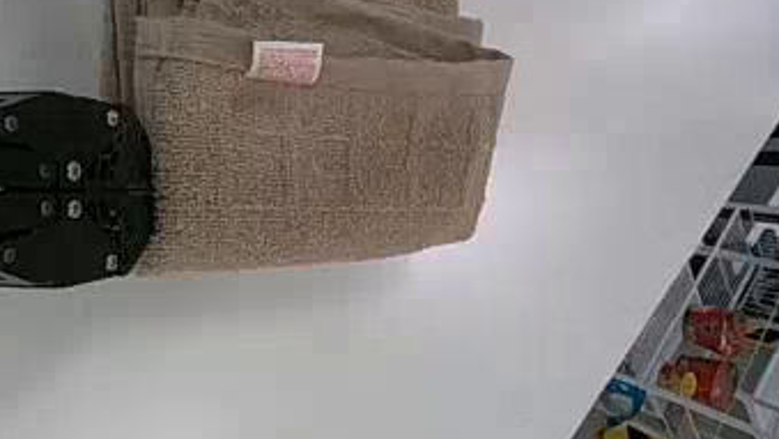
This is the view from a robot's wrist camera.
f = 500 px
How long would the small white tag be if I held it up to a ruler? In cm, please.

~2.6 cm

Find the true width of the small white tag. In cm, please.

~1.4 cm

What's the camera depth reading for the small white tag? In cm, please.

~18.7 cm

